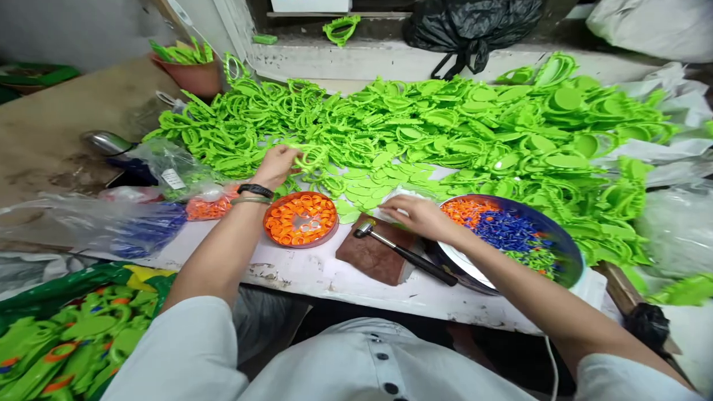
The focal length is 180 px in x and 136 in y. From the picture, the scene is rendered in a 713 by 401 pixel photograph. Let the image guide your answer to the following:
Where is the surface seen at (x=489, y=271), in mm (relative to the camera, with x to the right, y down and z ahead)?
(188, 135, 275)

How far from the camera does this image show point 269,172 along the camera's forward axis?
29.5 centimetres

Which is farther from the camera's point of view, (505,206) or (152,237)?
(505,206)

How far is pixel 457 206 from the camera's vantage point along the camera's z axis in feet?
1.545

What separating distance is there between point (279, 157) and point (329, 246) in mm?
276

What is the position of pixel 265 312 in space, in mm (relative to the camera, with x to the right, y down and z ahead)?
(-298, 484, 557)

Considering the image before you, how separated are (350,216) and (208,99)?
78.4cm

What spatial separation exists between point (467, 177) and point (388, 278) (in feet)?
1.342

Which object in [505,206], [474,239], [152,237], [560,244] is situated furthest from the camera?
[505,206]

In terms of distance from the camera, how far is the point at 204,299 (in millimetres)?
176

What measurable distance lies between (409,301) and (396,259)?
0.334 feet

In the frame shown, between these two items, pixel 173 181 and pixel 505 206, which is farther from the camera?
pixel 505 206

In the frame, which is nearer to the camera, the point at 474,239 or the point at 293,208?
the point at 474,239

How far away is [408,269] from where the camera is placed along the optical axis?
0.365 meters

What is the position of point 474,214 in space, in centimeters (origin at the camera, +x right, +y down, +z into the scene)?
(29.0, 4.5, 47.1)

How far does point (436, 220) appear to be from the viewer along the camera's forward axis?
27.8 centimetres

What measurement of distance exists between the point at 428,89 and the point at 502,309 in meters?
0.718

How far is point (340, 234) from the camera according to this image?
0.434 meters

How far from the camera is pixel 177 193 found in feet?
1.340

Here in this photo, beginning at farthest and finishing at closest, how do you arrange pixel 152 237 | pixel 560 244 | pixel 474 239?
pixel 560 244 → pixel 152 237 → pixel 474 239

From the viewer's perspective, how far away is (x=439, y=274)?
0.355m

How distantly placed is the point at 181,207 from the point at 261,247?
0.254 metres

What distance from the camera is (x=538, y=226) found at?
0.465 m
